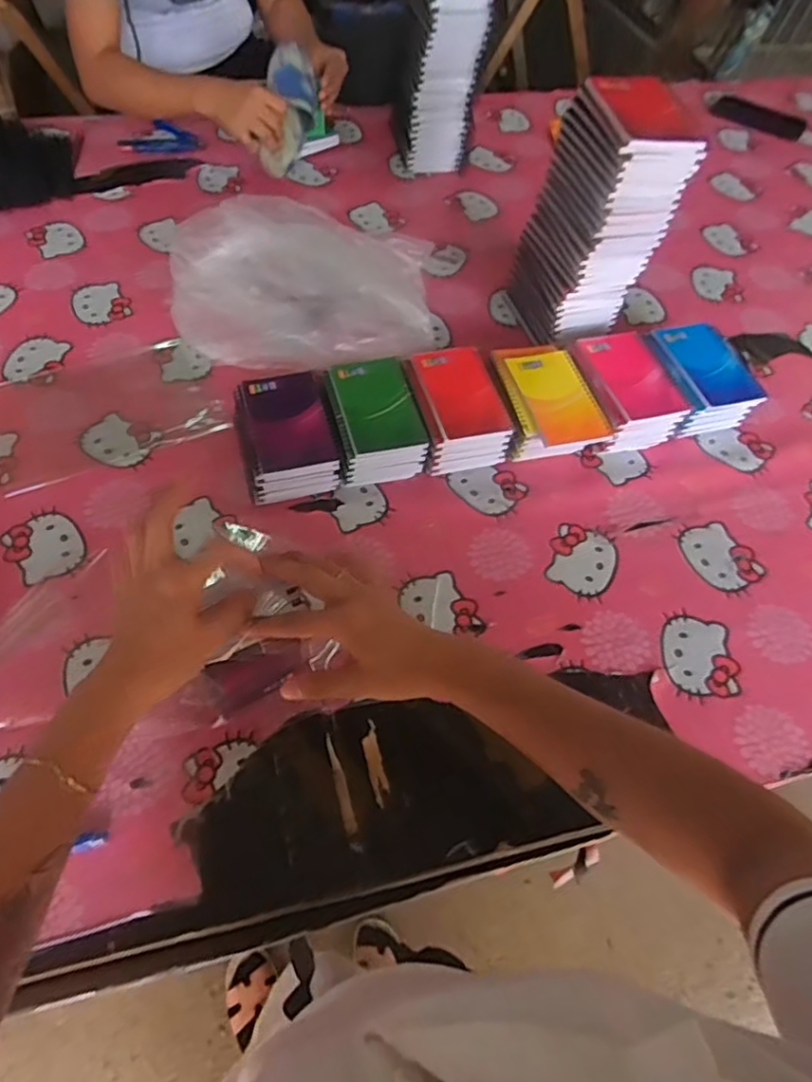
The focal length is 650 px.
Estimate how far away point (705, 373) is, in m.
0.763
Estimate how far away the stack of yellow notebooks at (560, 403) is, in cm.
75.6
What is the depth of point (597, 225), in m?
0.722
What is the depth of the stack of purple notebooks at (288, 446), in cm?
70.8
